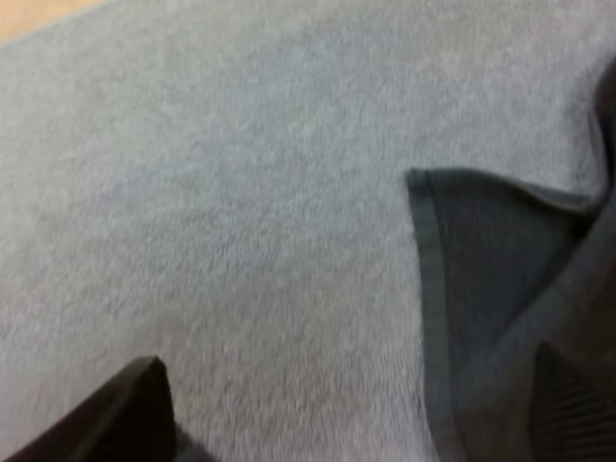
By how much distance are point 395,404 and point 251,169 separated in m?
0.165

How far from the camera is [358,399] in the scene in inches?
13.01

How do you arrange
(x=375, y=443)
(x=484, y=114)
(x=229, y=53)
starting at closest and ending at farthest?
(x=375, y=443) → (x=484, y=114) → (x=229, y=53)

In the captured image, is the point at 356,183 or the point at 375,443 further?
the point at 356,183

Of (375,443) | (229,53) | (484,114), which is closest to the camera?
(375,443)

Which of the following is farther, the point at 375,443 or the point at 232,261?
the point at 232,261

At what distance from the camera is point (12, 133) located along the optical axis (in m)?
0.425

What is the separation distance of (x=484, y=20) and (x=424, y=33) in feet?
0.125

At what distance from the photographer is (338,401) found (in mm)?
332

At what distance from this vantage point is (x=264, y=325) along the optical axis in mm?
353

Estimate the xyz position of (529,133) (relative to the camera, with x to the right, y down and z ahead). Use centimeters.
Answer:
(12.9, -5.7, 35.9)

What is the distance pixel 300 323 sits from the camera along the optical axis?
0.349 metres

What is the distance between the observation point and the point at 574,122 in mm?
356

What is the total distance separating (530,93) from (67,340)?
1.022 feet

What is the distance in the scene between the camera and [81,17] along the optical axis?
1.465 feet

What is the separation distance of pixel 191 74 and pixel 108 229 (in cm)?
11.6

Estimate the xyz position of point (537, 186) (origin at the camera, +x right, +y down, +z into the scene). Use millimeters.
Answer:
(130, -25, 348)

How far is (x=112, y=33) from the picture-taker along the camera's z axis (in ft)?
1.434

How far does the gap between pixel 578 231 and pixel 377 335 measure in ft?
0.404

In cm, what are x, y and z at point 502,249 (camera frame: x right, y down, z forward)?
(10.7, 1.0, 34.0)

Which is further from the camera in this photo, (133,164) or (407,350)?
(133,164)

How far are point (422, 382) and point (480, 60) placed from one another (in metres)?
0.198

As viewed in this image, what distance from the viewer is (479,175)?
0.357 m
